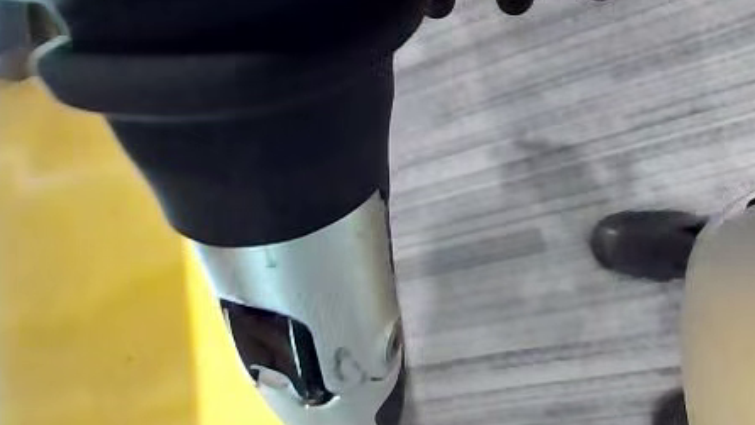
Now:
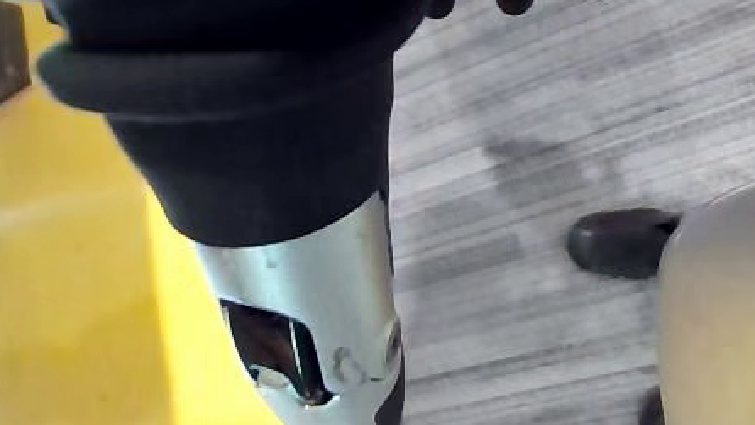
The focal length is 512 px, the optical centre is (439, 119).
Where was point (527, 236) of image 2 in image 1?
[550, 231]
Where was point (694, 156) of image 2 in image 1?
[727, 161]
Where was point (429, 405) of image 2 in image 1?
[441, 391]
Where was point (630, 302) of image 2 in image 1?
[651, 303]
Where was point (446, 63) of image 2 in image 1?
[477, 54]
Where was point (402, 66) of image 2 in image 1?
[432, 56]
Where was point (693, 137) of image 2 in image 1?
[726, 142]
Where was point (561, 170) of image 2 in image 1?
[588, 167]
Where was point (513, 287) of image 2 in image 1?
[533, 280]
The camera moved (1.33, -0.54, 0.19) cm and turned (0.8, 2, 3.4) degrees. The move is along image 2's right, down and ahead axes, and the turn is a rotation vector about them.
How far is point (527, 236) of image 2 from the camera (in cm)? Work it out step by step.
In image 1: (550, 231)
Lens distortion: small
Without the rotation = (550, 231) rotated by (-0.8, -2, -3.4) degrees = (538, 231)
Shift in x = 538 - 527 = 11 px
Pixels from centre = 538 - 439 = 99 px
Depth = (focal length · move right - pixels from centre · move ahead) / shift = (512 · 1.33 - 99 · 0.19) / 11 = (680.96 - 18.81) / 11 = 662.15 / 11 = 60.2 cm
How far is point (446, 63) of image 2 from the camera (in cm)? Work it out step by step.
In image 1: (477, 54)
Lens distortion: small
Without the rotation = (477, 54) rotated by (-0.8, -2, -3.4) degrees = (455, 60)
Shift in x = 455 - 446 = 9 px, too small to triangulate
Depth ≈ 67.0 cm
